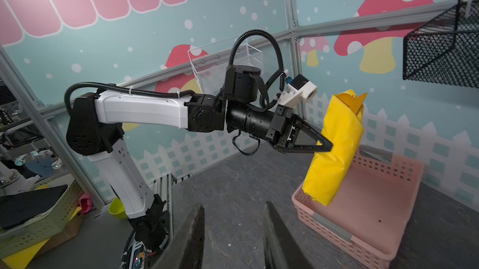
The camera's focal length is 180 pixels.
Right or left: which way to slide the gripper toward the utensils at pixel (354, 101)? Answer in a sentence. Relative to the gripper, the utensils at pixel (354, 101) are on the right.
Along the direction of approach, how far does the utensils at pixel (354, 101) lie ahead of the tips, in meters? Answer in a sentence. The utensils at pixel (354, 101) lie ahead of the gripper tips, along the gripper axis, by 0.234 meters.
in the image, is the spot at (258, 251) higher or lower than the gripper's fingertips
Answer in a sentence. In the image, the spot at (258, 251) appears lower than the gripper's fingertips.
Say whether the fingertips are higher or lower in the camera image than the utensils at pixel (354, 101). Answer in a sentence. In the camera image, the fingertips appear lower than the utensils at pixel (354, 101).
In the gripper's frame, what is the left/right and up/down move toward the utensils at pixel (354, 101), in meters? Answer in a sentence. The sideways and vertical offset from the gripper's axis to the utensils at pixel (354, 101) is 0.221 meters right and 0.040 meters down.
